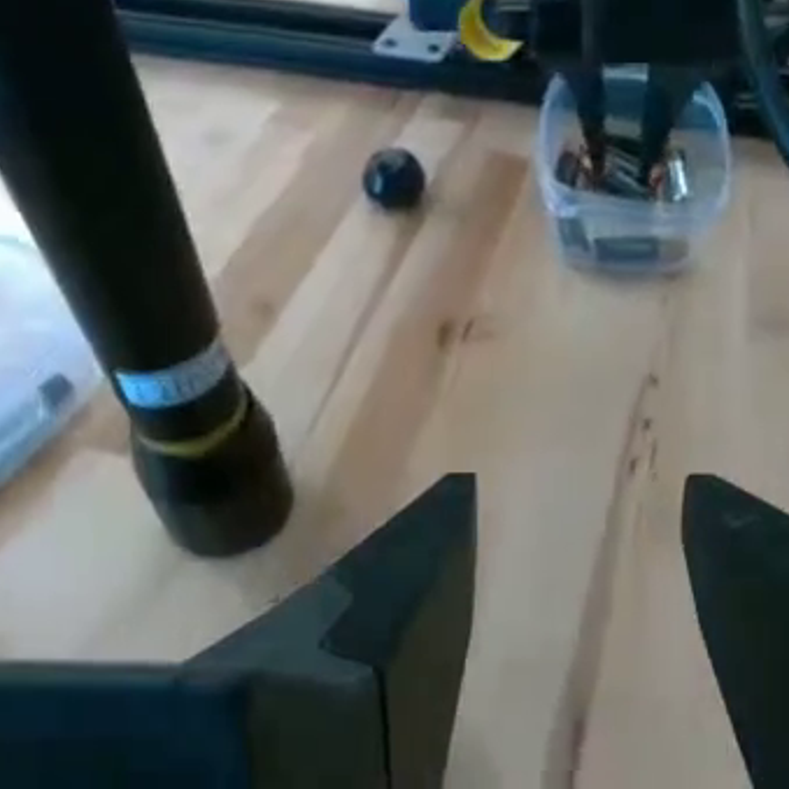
[INFO] lateral correction for the tall black hollow tube near (15, 8): left
[INFO] the tall black hollow tube near (15, 8) forward separation from fingertips along the gripper's axis: 6.2 centimeters
